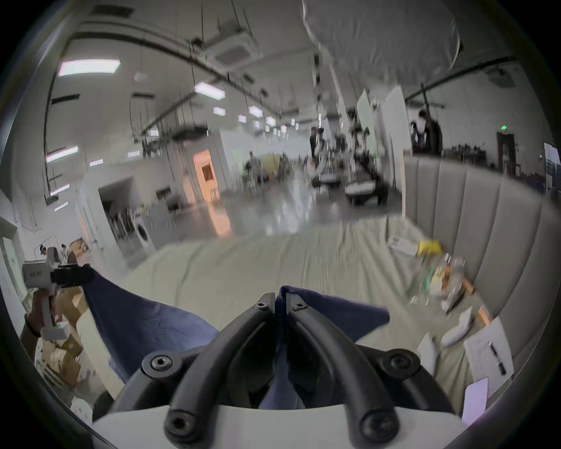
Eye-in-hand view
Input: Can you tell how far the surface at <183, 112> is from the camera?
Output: 557 centimetres
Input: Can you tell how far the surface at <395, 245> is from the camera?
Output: 61 centimetres
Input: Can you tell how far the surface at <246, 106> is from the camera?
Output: 610 centimetres
